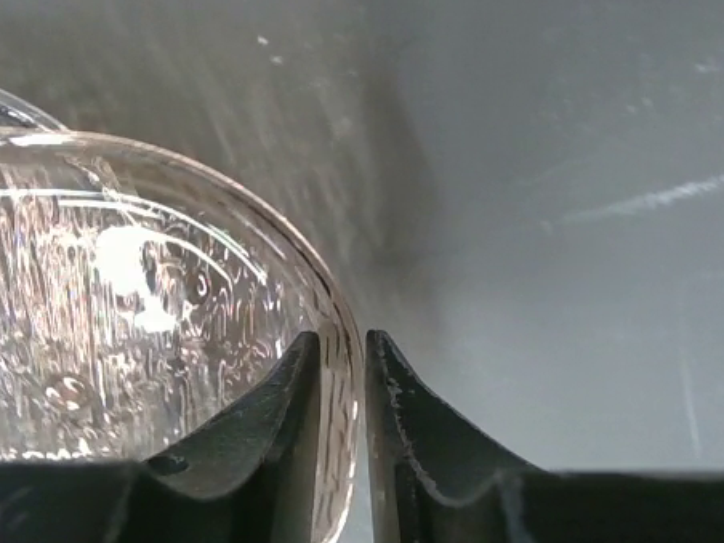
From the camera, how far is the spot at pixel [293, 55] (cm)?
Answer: 14 cm
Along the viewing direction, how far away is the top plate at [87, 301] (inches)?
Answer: 6 in
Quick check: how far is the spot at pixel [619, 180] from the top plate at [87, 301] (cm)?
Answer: 13 cm
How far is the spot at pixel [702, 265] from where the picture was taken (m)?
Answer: 0.15 m
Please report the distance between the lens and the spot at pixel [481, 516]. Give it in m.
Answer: 0.04 m
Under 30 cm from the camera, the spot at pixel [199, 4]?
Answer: yes
